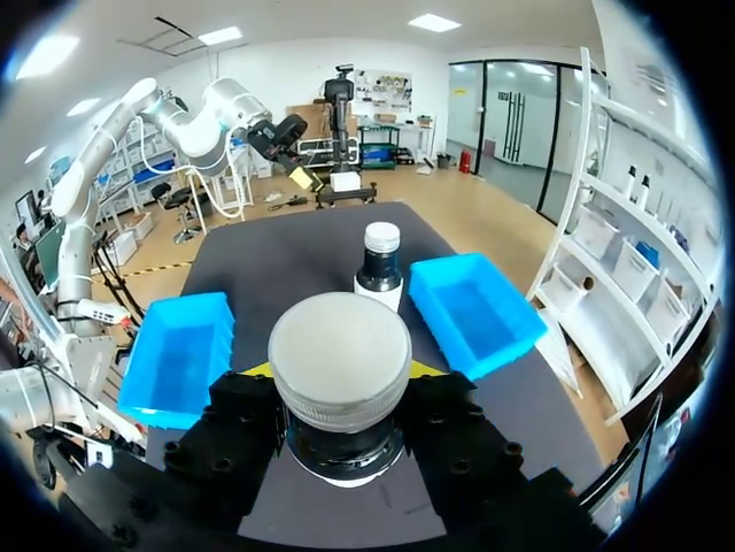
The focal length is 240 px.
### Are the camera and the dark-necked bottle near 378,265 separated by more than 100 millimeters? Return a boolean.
true

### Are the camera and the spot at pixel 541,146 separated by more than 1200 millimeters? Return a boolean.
true

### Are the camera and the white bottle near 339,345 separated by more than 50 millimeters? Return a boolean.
true

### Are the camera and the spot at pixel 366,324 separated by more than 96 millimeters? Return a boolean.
false

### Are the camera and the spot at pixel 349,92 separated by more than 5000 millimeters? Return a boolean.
false

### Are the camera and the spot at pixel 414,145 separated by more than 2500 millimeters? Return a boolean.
true

